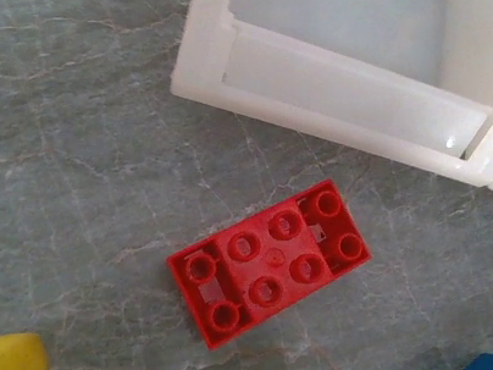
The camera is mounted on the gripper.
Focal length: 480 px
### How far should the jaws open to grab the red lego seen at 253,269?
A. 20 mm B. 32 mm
B

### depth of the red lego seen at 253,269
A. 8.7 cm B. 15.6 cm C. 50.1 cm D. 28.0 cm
B

